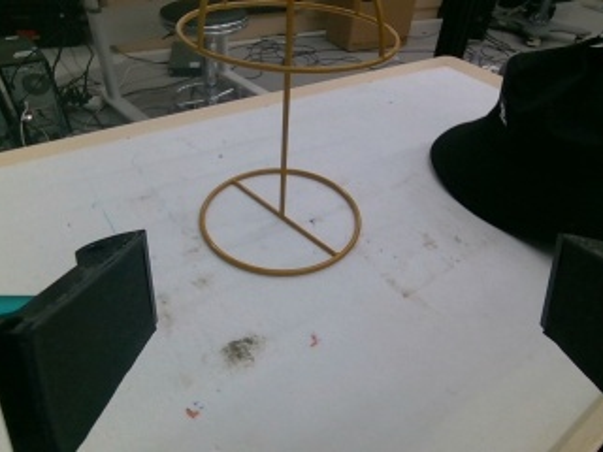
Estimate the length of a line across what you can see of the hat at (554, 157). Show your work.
Actual span ≈ 18.9 cm
Opposite edges: (554, 49), (554, 236)
Apparent span = 236 - 49 = 187 px
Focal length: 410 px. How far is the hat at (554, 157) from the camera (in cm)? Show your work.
Depth = focal length * actual span / apparent span = 410 * 18.9 / 187 = 41.4 cm
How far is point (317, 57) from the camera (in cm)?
262.3
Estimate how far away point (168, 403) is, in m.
0.269
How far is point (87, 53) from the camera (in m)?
2.451
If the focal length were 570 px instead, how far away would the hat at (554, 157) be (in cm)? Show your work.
Depth = focal length * actual span / apparent span = 570 * 18.9 / 187 = 57.6 cm
